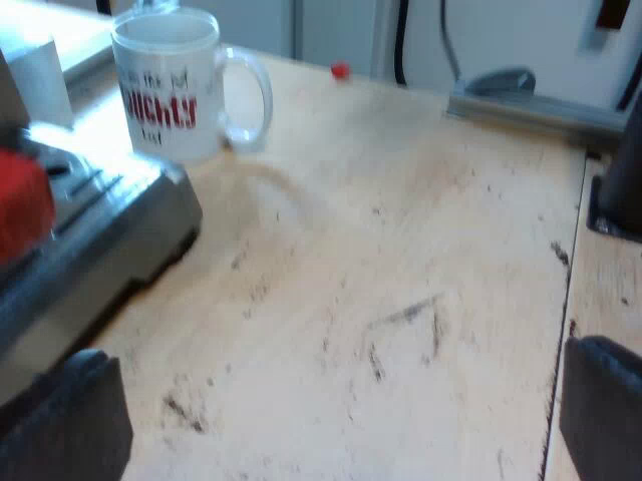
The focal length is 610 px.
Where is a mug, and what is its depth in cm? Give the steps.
Pixel: (171, 85)
Edge pixels: (122, 94), (261, 66)
Size in pixels = √((261 − 122)² + (94 − 66)²) = 142 px
Actual size ≈ 10.9 cm
Distance from the camera = focal length × actual size / size in pixels = 610 × 10.9 / 142 = 46.8 cm
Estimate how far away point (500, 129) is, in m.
0.581
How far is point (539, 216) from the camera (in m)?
0.477
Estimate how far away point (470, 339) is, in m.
0.373
